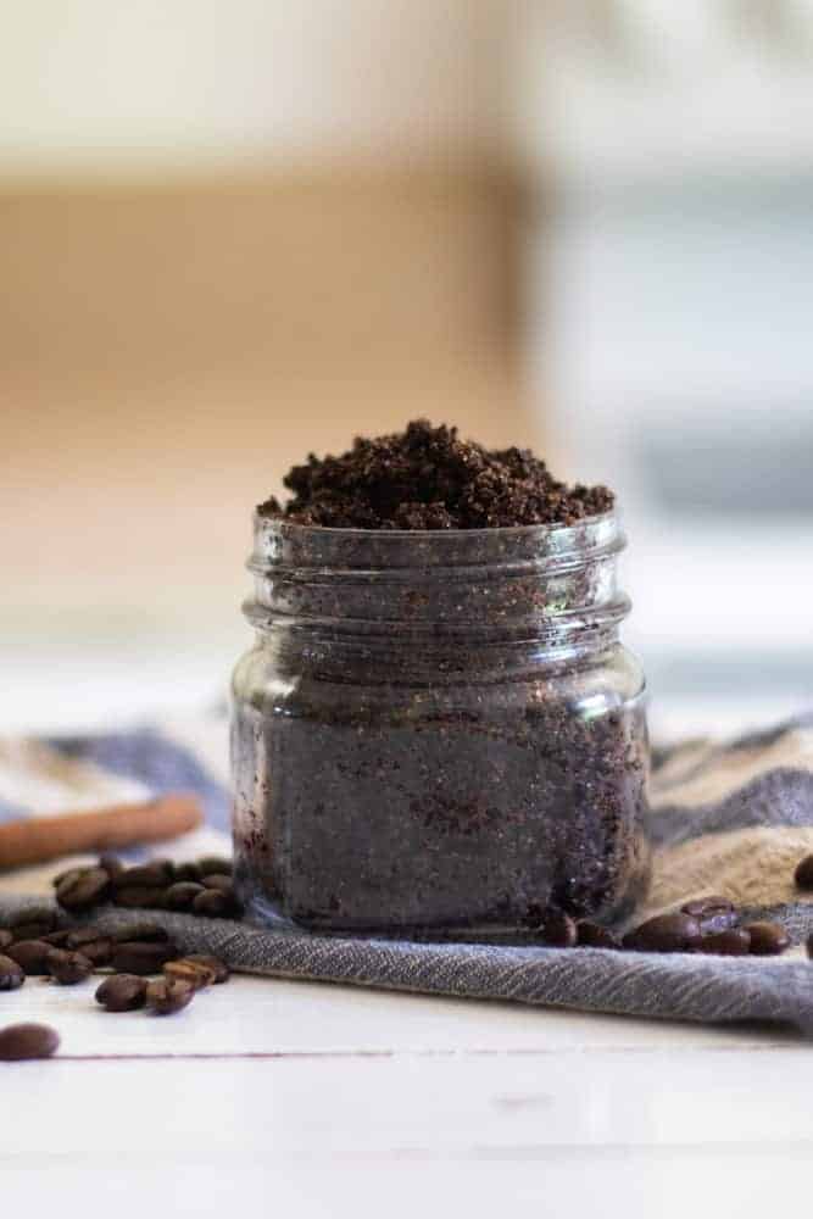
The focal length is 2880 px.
(1) Give me the depth of the dark coffee grounds.
Solution: 20.9 inches
(2) Give me the depth of the coffee bean pile seen at (151, 888).
Solution: 22.3 inches
(3) Give me the depth of the glass mason jar.
Solution: 20.4 inches
